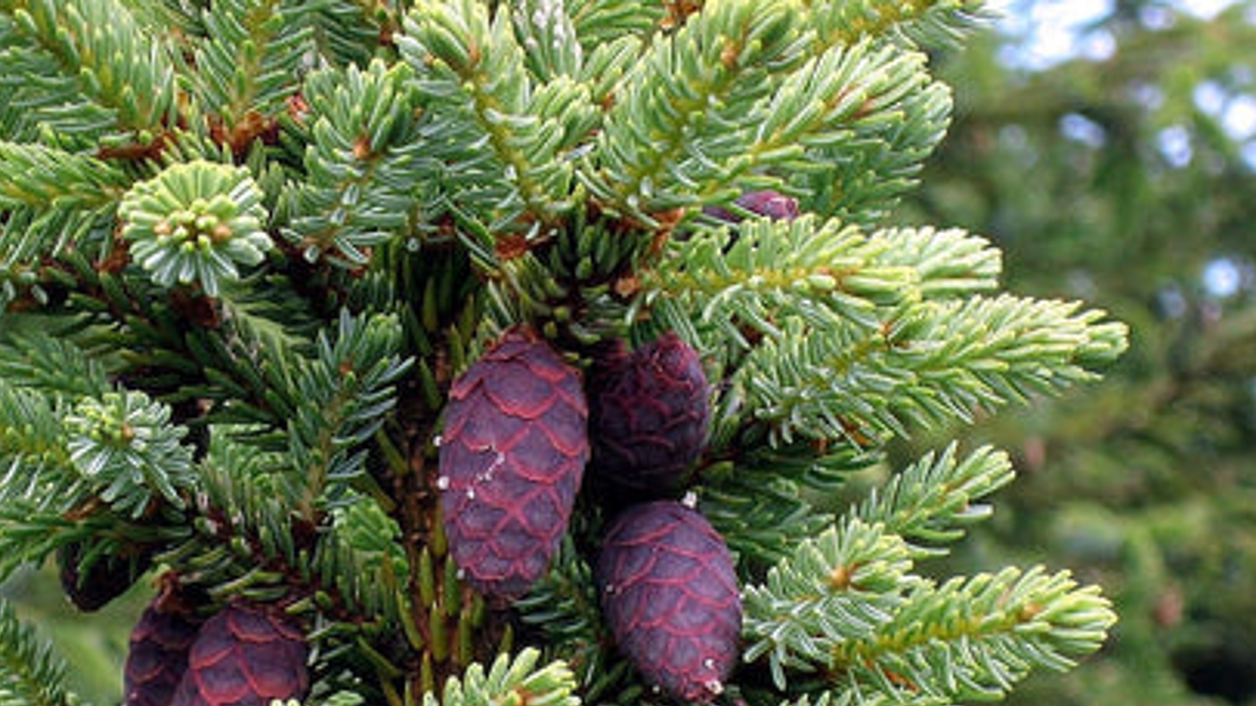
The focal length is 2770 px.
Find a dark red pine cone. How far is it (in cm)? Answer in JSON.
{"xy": [511, 462], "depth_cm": 44.5}
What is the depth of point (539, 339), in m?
0.460
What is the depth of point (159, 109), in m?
0.460
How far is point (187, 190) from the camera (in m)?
0.427
